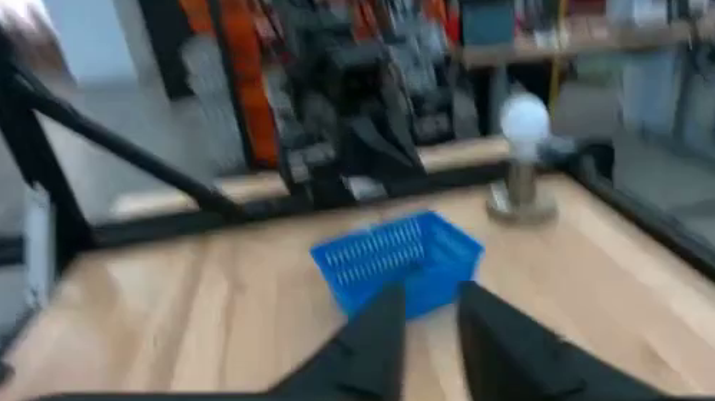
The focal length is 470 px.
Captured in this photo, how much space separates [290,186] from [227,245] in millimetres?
244

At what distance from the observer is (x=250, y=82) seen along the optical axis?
2.469 metres

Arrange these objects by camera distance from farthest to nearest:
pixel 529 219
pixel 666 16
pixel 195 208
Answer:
pixel 666 16 → pixel 195 208 → pixel 529 219

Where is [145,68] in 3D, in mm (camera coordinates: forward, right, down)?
(4329, -1895, -1185)

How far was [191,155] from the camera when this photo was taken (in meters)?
2.858

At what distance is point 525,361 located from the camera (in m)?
0.064

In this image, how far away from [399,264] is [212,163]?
234.5cm

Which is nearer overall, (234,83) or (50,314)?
(50,314)

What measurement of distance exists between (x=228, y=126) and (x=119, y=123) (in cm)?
143.4

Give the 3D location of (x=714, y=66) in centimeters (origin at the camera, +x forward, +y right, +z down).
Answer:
(262.8, 209.6, -78.9)

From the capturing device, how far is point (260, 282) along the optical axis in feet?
1.815

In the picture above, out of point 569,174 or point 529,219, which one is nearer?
point 529,219

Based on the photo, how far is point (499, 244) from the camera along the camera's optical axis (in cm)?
56.1

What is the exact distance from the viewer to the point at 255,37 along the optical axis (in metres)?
2.354

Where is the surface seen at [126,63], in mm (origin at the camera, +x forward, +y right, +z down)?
(4307, -2048, -1215)

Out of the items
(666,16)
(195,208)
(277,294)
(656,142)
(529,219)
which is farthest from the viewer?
(656,142)

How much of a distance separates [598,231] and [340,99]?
14.23 inches

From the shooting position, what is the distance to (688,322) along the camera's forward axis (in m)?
0.405

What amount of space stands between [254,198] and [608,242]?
19.41 inches

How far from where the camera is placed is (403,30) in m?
2.085

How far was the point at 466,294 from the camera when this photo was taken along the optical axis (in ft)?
0.312

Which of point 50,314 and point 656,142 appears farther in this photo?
point 656,142

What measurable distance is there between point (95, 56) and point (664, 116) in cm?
450.5
